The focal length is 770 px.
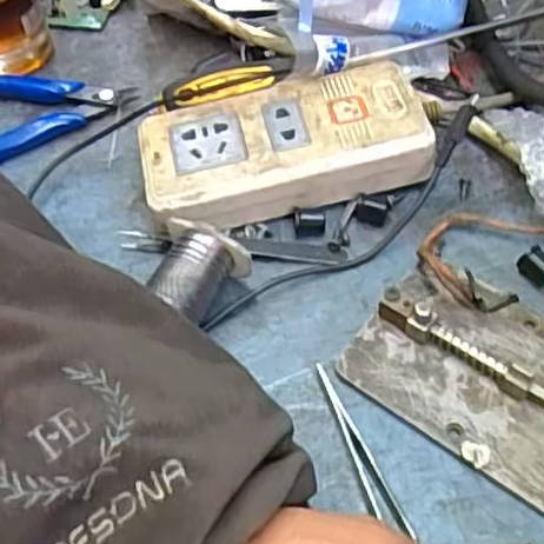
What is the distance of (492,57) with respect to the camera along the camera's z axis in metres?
0.454

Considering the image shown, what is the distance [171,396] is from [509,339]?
166mm

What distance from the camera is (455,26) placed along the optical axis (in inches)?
17.48

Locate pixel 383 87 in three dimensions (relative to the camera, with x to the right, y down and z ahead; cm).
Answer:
(6.0, -9.9, 40.3)

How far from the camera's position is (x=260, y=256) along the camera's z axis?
390mm

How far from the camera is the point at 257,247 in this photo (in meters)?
0.391

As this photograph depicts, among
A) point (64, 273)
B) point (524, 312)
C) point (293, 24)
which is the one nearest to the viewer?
point (64, 273)

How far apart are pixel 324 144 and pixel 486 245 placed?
97mm

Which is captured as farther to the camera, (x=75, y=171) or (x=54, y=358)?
(x=75, y=171)

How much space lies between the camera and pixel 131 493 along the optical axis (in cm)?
23.6

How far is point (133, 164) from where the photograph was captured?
440 mm

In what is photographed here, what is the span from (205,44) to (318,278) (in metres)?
0.208

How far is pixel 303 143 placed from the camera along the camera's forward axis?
389 mm

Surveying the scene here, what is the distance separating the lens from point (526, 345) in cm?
34.3

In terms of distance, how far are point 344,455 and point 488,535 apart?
63 millimetres

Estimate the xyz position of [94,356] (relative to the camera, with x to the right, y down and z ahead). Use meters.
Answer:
(-0.058, 0.027, 0.258)

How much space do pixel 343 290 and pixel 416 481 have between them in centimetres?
9.9

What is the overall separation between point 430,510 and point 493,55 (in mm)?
277

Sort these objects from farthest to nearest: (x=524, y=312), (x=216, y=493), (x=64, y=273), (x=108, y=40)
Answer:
(x=108, y=40), (x=524, y=312), (x=64, y=273), (x=216, y=493)

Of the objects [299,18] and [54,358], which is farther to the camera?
[299,18]

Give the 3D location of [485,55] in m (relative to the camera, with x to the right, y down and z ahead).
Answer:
(0.130, -0.132, 0.454)

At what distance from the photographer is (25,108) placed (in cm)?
48.0
